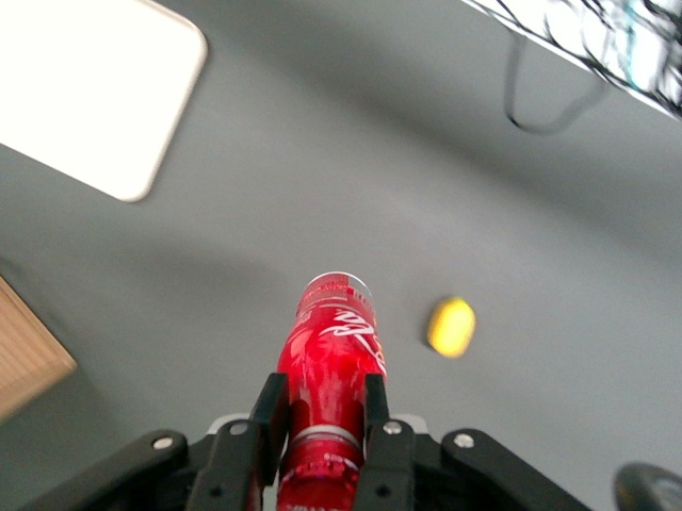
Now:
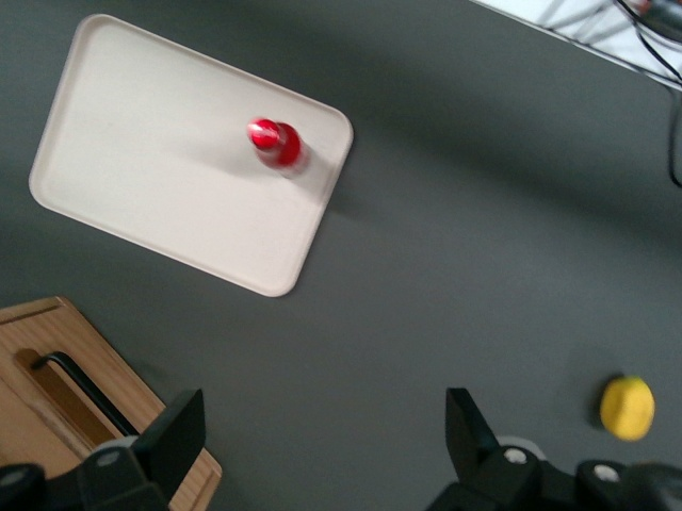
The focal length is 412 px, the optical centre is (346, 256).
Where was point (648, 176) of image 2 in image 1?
[490, 113]
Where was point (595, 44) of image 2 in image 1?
out of view
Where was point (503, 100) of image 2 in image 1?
[356, 27]
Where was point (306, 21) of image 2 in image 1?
out of view
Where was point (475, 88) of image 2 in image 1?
[330, 13]
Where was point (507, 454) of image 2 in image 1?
on the gripper
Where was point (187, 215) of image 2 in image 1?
[44, 113]
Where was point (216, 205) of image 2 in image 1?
[74, 106]
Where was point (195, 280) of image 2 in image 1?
[52, 178]
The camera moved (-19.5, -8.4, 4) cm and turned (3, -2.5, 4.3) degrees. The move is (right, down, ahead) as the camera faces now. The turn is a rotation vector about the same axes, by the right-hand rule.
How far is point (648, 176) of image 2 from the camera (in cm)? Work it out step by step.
Same point in image 1: (490, 113)
Lens distortion: small
Corrected for the turn = (490, 113) rotated by (-3, 2.5, -4.3) degrees = (497, 124)
Parallax in x = 497 - 648 = -151 px
Pixels from centre = 497 - 346 = 151 px
Depth = (focal length * move right - pixels from centre * move ahead) / parallax = (412 * (-19.5) - 151 * 4) / (-151) = (-8034 - 604) / (-151) = -8638 / (-151) = 57.2 cm
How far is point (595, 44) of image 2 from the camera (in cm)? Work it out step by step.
Same point in image 1: out of view, so can't triangulate
Depth by eye: about 54.5 cm
